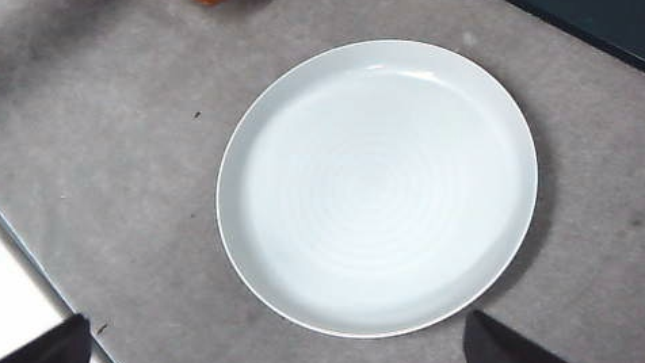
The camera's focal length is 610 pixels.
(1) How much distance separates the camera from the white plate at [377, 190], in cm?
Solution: 36.4
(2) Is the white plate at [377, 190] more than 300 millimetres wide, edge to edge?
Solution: nope
